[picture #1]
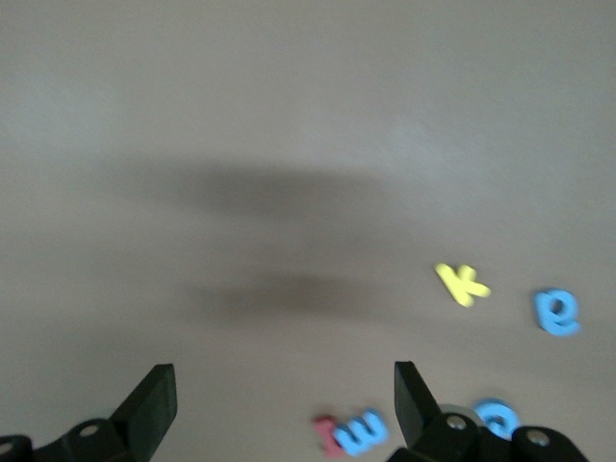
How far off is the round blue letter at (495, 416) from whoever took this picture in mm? 280
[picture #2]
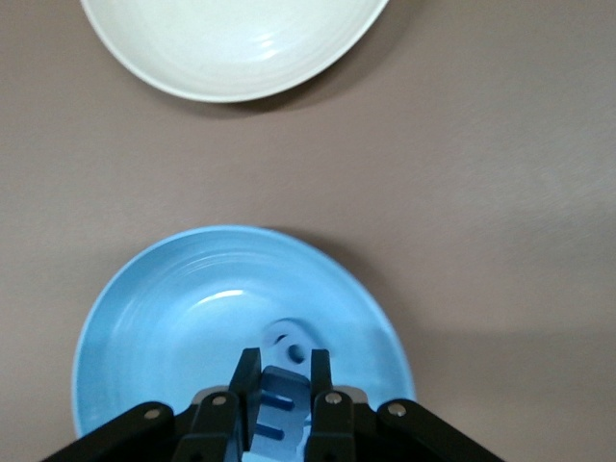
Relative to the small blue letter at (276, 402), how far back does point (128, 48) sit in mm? 76
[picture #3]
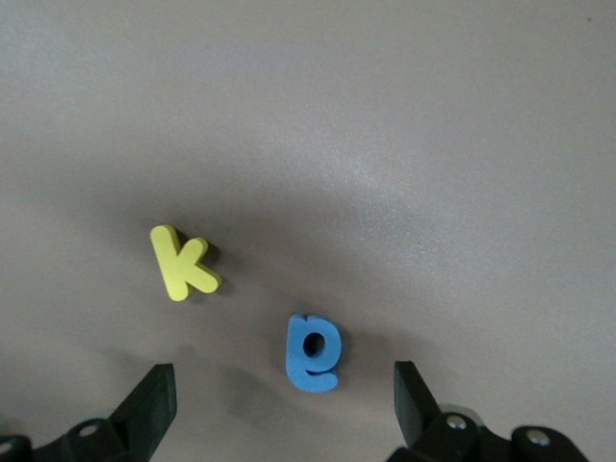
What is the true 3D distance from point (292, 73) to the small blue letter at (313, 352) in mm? 124
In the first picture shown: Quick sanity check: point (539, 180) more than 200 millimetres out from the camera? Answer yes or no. yes
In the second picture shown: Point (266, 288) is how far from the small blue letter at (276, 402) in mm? 79
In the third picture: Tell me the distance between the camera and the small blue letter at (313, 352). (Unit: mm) 168
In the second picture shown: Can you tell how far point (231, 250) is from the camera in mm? 212
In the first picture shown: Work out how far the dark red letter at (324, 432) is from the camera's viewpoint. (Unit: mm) 290
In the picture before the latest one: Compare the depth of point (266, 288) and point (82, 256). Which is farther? point (82, 256)
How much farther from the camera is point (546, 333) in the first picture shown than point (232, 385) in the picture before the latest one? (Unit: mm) 140
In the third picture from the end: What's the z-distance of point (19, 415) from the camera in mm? 321
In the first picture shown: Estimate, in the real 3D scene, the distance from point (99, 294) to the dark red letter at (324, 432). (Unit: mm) 211
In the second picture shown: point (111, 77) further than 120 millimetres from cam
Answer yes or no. yes
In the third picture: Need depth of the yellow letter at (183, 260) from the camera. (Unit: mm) 159
